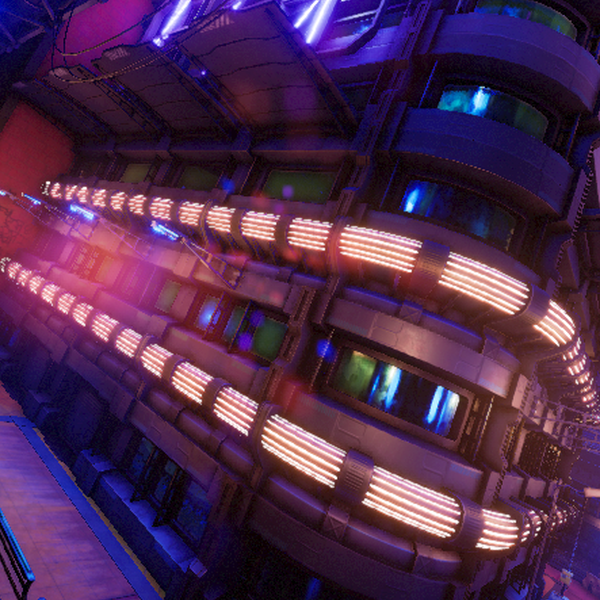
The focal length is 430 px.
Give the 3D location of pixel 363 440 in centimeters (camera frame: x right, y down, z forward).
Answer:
(129, 289, 959)

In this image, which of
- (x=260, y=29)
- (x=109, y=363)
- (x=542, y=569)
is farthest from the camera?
(x=542, y=569)

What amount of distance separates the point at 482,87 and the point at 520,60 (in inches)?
39.8

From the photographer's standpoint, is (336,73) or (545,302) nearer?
(545,302)

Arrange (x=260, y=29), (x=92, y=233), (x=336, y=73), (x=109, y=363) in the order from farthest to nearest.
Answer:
(x=92, y=233), (x=109, y=363), (x=336, y=73), (x=260, y=29)

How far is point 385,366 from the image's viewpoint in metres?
10.5

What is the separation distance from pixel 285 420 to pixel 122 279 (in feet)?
34.5

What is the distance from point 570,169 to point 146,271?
1380cm

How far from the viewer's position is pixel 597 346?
22.8 m

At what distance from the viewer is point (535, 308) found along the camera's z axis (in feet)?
31.4

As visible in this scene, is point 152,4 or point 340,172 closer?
point 340,172

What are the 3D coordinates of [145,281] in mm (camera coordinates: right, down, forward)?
(-5950, -783, 16210)

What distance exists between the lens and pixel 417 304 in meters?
10.2

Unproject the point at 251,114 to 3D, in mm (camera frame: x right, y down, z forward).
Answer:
(-1612, -6085, 13491)

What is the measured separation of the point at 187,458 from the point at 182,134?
12.0 m

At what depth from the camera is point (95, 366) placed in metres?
15.0

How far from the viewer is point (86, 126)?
20.0 metres

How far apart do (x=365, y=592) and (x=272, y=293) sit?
665 cm

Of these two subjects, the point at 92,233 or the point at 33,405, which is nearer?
the point at 33,405

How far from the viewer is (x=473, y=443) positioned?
10.8 m

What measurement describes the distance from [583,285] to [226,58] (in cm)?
1362

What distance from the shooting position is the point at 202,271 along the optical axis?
531 inches

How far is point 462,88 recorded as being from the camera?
1149cm
